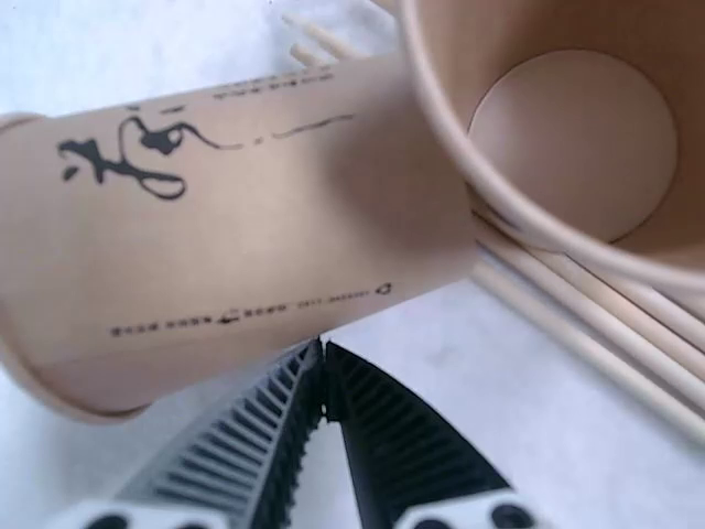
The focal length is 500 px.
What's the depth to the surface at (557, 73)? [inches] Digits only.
5.4

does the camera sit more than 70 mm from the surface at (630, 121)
yes

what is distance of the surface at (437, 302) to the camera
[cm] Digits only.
14.2

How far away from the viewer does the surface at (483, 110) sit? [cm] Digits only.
13.9

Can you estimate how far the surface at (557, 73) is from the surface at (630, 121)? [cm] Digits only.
2.3

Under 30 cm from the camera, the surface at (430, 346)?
yes

